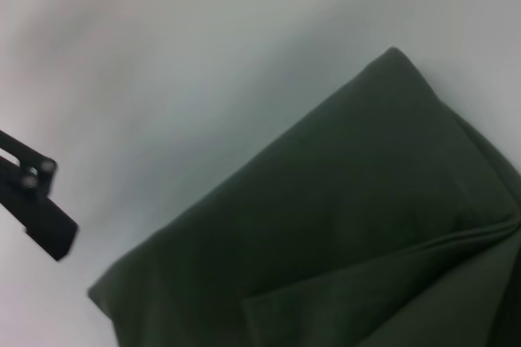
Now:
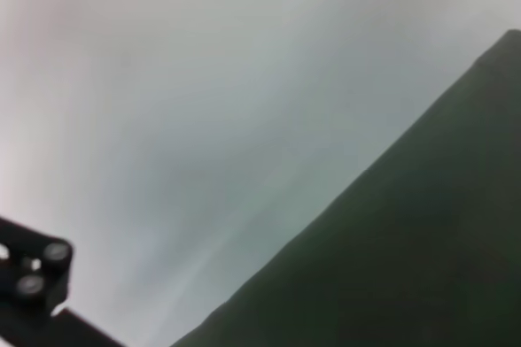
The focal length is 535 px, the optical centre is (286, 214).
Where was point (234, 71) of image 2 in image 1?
[192, 61]
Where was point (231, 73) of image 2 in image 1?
[190, 63]
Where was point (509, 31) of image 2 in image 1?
[390, 48]
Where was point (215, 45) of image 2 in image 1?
[180, 41]
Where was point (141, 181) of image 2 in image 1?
[111, 138]
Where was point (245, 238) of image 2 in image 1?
[187, 186]
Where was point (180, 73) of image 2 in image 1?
[151, 59]
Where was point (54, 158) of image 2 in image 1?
[44, 117]
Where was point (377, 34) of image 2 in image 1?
[300, 44]
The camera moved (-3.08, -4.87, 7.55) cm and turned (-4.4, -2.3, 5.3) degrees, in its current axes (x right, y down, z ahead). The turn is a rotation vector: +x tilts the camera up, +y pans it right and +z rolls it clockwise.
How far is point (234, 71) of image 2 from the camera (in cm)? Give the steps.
Same point in image 1: (192, 61)
Lens distortion: small
With the camera's turn undone = (192, 61) rotated by (4.4, 2.3, -5.3) degrees = (196, 25)
Shift in y = 25 − 71 = -46 px
Pixels from centre = 25 − 214 = -189 px
Depth = (focal length × move down − pixels from centre × move ahead) ÷ shift = (535 × (-4.87) − (-189) × 7.55) ÷ (-46) = (-2605.45 − (-1426.95)) ÷ (-46) = -1178.5 ÷ (-46) = 25.6 cm
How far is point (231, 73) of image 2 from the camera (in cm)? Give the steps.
Same point in image 1: (190, 63)
Lens distortion: small
With the camera's turn undone = (190, 63) rotated by (4.4, 2.3, -5.3) degrees = (194, 28)
Shift in y = 28 − 73 = -45 px
Pixels from centre = 28 − 214 = -186 px
Depth = (focal length × move down − pixels from centre × move ahead) ÷ shift = (535 × (-4.87) − (-186) × 7.55) ÷ (-45) = (-2605.45 − (-1404.3)) ÷ (-45) = -1201.15 ÷ (-45) = 26.7 cm
